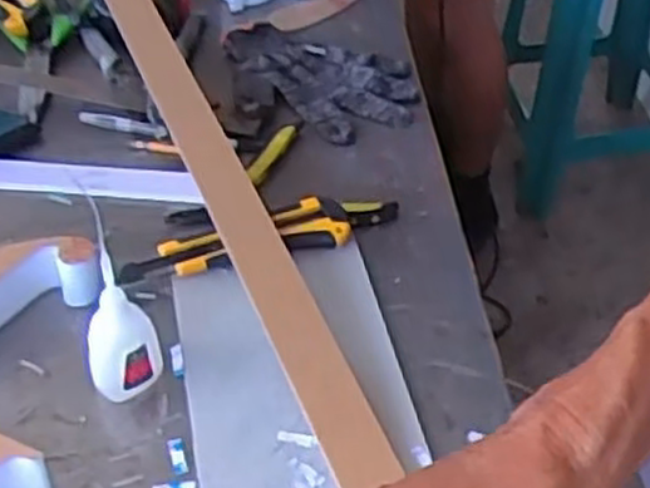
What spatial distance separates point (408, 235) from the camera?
749mm

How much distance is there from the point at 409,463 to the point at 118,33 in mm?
521

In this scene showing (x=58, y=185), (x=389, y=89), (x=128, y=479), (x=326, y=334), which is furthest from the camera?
(x=389, y=89)

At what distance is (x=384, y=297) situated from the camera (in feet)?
2.289

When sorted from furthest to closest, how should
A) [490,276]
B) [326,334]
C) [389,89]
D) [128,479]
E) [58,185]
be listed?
[490,276] → [389,89] → [58,185] → [326,334] → [128,479]

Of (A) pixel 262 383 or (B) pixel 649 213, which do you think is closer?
(A) pixel 262 383

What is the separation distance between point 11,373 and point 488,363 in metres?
0.313

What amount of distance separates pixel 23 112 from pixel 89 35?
10.6 centimetres

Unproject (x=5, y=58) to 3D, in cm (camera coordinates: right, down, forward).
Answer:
(-29.2, -17.2, 91.7)

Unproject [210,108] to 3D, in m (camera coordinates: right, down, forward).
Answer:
(-0.098, -0.118, 0.844)

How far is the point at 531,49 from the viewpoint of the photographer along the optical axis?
2083mm

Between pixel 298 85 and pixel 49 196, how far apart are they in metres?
0.238

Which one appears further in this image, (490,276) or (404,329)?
(490,276)

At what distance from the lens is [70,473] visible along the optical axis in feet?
1.939

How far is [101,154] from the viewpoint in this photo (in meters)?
0.805

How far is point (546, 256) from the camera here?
1.800 meters

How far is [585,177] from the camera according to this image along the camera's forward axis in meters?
1.908

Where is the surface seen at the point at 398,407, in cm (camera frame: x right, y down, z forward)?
(4.8, 10.5, 61.5)

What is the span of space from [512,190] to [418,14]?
0.512 metres

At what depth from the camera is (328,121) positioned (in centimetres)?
84.6

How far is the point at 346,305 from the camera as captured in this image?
678 millimetres

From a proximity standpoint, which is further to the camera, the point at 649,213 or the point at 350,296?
the point at 649,213

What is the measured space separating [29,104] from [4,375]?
0.299 m
